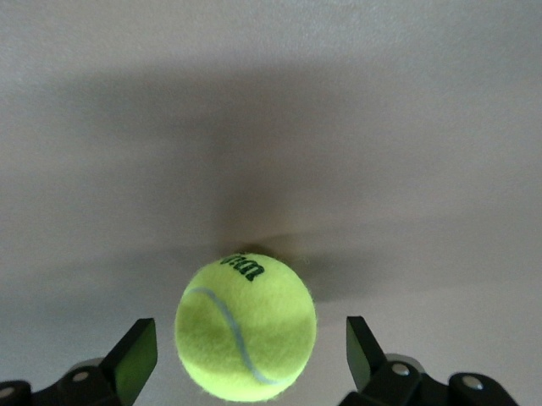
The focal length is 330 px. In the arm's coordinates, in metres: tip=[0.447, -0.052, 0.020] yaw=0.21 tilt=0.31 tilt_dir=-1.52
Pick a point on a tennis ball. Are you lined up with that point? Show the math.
Tennis ball: pixel (246, 320)
Going straight down, the gripper lands at: (251, 323)
Error right in the picture ≈ 0.002 m
Error up in the picture ≈ 0.029 m
Picture right, in the arm's axes = (cos(yaw), sin(yaw)) = (cos(0.21), sin(0.21)) = (0.978, 0.208)
Picture up, in the arm's axes = (-sin(yaw), cos(yaw)) = (-0.208, 0.978)
Move = error right × picture right + error up × picture up = 0.002 × (0.978, 0.208) + 0.029 × (-0.208, 0.978) = (-0.004, 0.029) m
New position = tip + move = (0.447, -0.052) + (-0.004, 0.029) = (0.443, -0.023) m
Distance to move = √((-0.004)² + 0.029²) = 0.029 m
Lined up (within 0.02 m)? 0.029 ≥ 0.02, so no
